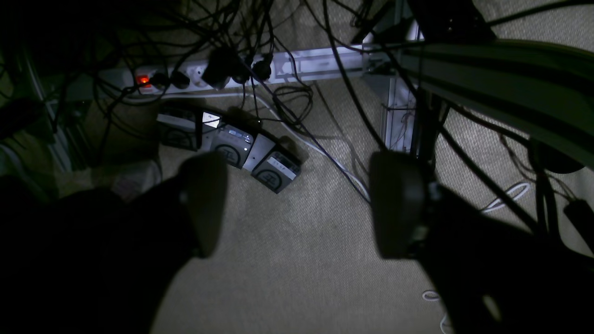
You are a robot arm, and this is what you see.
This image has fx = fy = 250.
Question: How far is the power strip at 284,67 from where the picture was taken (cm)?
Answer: 48.2

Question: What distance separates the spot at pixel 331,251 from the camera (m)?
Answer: 0.741

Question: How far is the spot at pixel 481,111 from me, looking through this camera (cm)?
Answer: 22.8

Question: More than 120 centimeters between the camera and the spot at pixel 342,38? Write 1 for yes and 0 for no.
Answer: 0

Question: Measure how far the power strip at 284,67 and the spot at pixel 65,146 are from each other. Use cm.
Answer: 55.9

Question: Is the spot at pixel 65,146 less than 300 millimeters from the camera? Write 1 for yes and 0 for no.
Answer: 0

